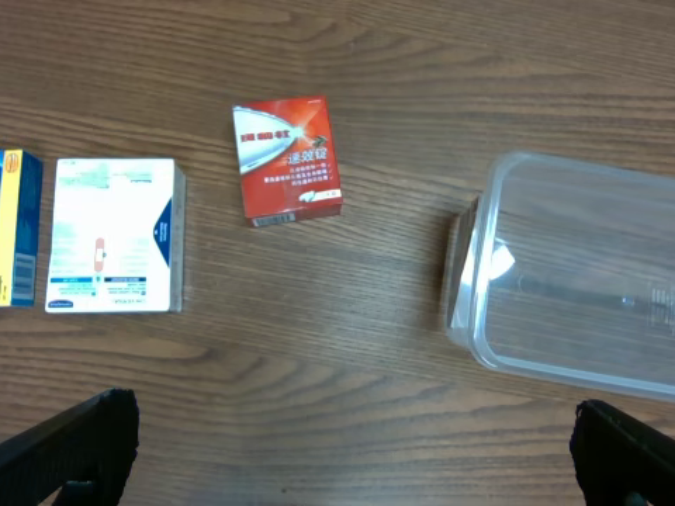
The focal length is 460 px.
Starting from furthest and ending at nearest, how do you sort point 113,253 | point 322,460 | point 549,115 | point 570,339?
point 549,115, point 570,339, point 322,460, point 113,253

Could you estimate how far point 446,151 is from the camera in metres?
0.374

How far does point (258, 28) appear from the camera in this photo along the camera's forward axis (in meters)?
0.382

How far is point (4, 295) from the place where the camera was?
31.5 cm

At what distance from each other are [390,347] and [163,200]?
19.6 cm

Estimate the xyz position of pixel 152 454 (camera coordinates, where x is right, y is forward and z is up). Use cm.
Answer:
(-13.2, 32.8, -14.4)

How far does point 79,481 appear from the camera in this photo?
8.2cm

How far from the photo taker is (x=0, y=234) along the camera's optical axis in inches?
12.57

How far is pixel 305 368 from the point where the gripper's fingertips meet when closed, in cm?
25.4

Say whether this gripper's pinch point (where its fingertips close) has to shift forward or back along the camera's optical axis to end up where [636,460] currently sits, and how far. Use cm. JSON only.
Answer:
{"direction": "back", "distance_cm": 2.3}

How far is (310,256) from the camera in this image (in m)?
0.355

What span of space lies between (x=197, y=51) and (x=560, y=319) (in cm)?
36.5

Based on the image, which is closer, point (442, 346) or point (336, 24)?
point (442, 346)

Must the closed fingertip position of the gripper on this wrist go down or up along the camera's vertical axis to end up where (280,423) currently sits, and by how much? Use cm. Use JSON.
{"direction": "down", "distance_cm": 9.1}

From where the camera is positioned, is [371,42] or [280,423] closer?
[280,423]

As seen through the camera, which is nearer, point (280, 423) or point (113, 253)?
point (113, 253)

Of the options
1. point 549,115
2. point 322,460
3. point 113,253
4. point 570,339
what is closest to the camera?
point 113,253

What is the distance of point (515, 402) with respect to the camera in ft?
1.136

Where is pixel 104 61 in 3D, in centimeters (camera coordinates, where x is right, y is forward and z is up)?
(-18.7, 37.1, 15.4)

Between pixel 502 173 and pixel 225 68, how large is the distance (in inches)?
9.43

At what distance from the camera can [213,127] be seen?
14.45 inches

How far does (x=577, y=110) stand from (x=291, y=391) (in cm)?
33.4

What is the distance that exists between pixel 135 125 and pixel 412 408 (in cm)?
30.7

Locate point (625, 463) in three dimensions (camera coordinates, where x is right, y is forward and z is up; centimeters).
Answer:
(4.9, 7.5, -3.6)

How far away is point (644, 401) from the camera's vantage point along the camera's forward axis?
0.352 meters

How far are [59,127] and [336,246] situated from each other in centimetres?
23.5

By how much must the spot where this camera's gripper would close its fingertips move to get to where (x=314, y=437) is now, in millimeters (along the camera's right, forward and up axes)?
(-19, 240, -102)
